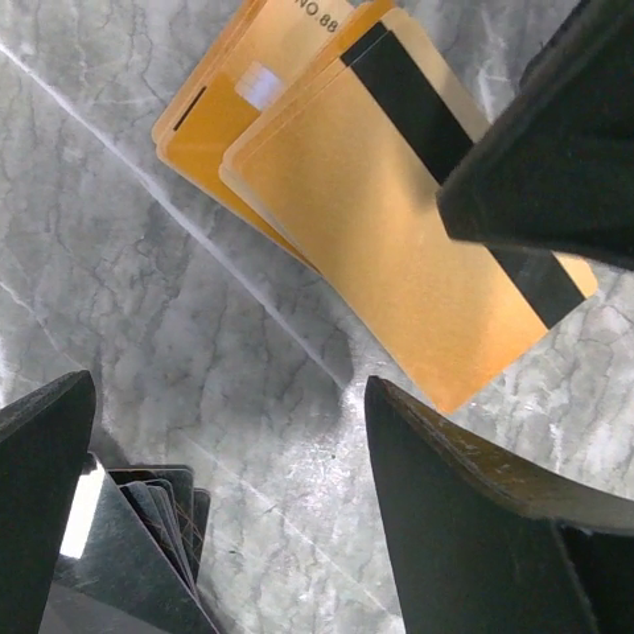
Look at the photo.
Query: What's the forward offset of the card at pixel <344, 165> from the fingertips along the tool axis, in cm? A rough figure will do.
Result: 3 cm
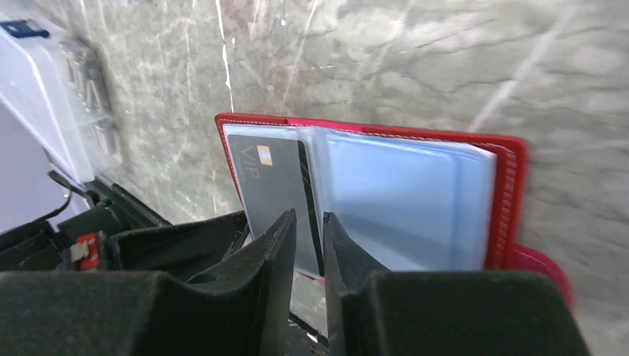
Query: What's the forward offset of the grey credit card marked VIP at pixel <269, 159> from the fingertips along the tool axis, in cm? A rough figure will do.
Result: 3 cm
